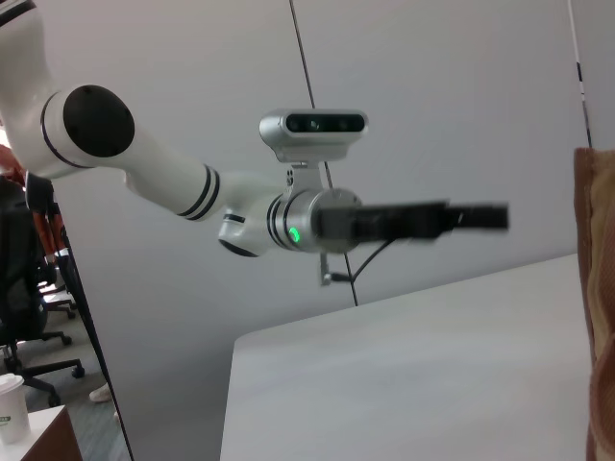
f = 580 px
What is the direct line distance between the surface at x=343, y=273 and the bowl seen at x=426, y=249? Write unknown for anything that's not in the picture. unknown
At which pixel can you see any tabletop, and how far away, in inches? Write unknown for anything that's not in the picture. x=414, y=375, 23.4 inches
